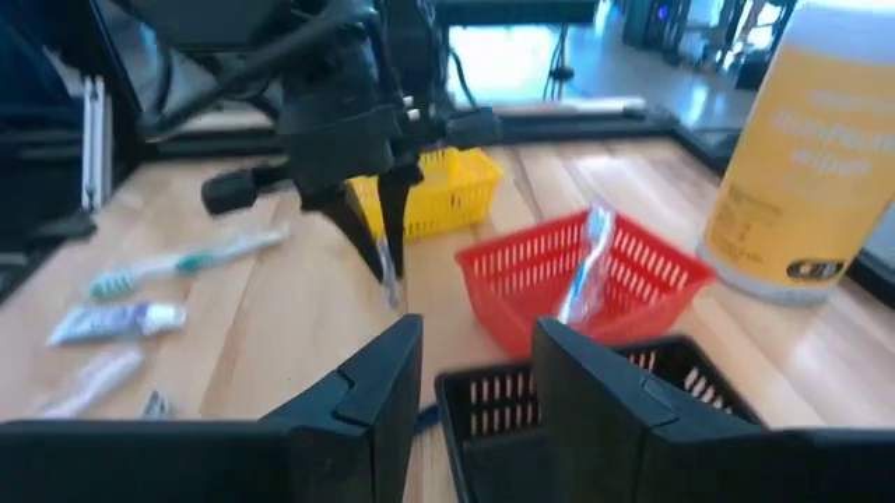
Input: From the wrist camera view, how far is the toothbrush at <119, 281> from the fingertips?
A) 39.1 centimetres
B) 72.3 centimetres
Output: A
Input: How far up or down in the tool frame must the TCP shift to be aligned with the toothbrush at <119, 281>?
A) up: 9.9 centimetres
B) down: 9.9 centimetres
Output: B
